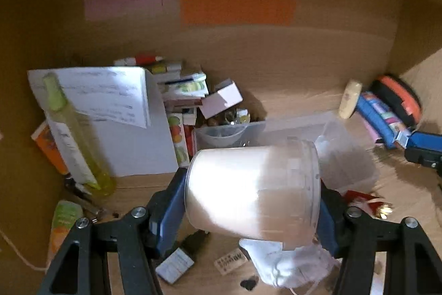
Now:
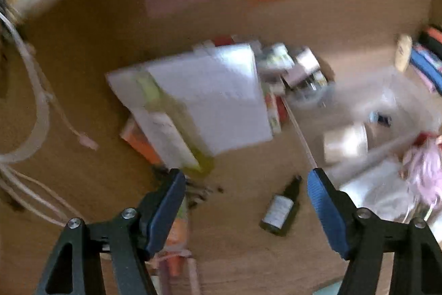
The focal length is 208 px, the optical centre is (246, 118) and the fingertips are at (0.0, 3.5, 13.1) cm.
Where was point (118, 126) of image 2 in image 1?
[32, 126]
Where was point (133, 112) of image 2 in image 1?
[46, 115]
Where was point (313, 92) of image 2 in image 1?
[232, 128]
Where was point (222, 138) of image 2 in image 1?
[126, 161]
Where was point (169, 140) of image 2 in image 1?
[69, 150]
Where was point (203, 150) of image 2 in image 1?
[105, 169]
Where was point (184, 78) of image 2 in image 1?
[82, 89]
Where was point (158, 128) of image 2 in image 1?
[60, 136]
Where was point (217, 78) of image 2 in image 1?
[109, 94]
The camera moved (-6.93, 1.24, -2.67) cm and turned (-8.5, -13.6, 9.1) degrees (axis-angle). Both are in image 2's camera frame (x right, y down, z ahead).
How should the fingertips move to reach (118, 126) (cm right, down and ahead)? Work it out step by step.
Match in image 1: (32, 126)
Lens distortion: too large to triangulate
Depth by eye ≈ 27.4 cm
Right of the camera ≈ -19.5 cm
Down from the camera ≈ 1.1 cm
From the fingertips = (right, down, depth) − fingertips = (-19.5, 1.1, 27.4) − (0.0, 3.5, 13.1) = (-19.5, -2.4, 14.3) cm
If I closed now, would that point be between the fingertips? no
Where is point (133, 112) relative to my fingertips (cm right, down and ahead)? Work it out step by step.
Match in image 1: (46, 115)
Lens distortion: too large to triangulate
Depth by eye ≈ 29.4 cm
Right of the camera ≈ -17.7 cm
Down from the camera ≈ -1.0 cm
From the fingertips = (right, down, depth) − fingertips = (-17.7, -1.0, 29.4) − (0.0, 3.5, 13.1) = (-17.7, -4.5, 16.3) cm
If I closed now, would that point be between the fingertips? no
